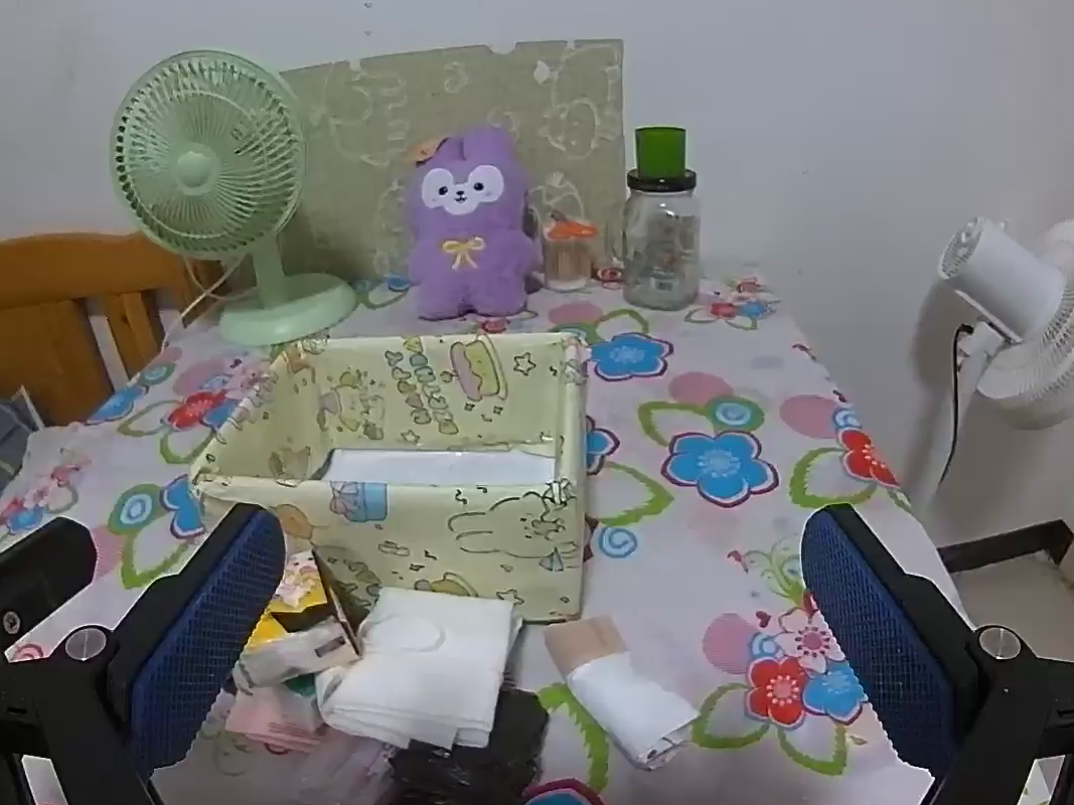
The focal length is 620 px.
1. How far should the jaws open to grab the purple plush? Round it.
12 centimetres
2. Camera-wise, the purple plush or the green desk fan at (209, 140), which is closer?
The green desk fan
